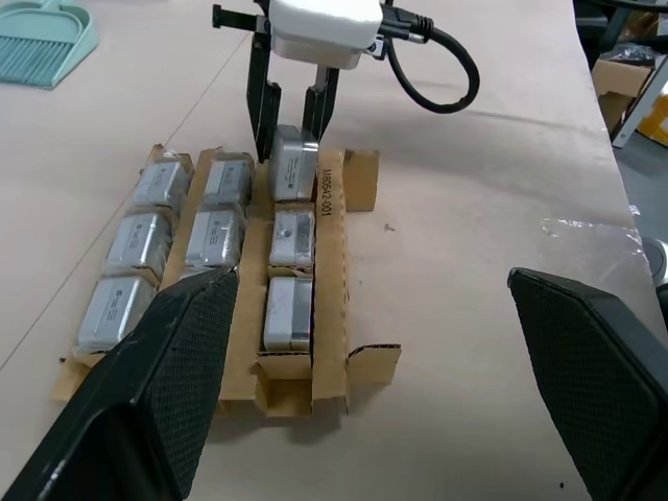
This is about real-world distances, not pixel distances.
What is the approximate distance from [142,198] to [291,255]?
109mm

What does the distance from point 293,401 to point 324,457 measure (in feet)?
0.10

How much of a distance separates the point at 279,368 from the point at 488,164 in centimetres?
24.1

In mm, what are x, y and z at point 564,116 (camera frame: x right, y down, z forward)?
(211, -126, 379)

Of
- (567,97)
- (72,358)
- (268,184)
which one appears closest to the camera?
(72,358)

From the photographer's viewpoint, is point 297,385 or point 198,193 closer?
point 297,385

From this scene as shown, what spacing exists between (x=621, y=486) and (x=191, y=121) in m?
0.40

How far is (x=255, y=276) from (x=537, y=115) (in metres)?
0.31

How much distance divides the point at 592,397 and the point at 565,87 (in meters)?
0.43

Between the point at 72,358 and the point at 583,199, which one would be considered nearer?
the point at 72,358

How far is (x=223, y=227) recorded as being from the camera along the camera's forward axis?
0.25 metres

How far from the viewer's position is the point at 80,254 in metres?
0.29

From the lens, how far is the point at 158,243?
0.812 ft

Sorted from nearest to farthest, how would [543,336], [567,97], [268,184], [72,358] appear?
[543,336] < [72,358] < [268,184] < [567,97]

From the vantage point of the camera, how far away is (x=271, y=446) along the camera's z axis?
0.697ft

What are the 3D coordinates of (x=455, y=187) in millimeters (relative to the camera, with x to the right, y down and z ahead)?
(94, -51, 323)

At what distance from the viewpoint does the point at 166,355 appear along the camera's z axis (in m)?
0.06

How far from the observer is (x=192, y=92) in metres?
0.41

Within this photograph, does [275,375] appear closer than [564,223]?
Yes

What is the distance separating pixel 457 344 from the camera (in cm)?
24.3

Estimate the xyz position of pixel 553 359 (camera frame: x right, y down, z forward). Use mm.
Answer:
(44, 21, 82)

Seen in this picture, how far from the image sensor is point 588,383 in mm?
71

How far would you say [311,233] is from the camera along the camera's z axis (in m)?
0.24
